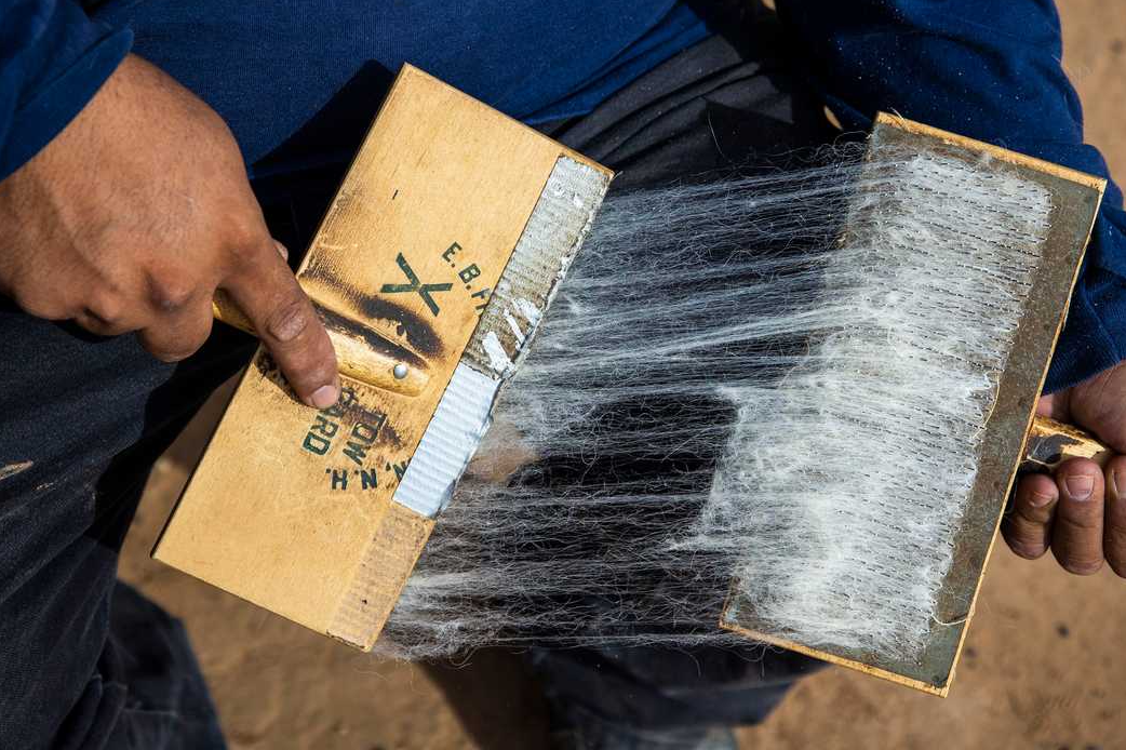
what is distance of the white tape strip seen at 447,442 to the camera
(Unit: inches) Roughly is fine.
The depth is 23in.
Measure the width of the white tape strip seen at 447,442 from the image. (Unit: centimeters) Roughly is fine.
I'd say 2cm.
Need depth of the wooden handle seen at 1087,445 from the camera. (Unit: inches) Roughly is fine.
Its depth is about 23in.
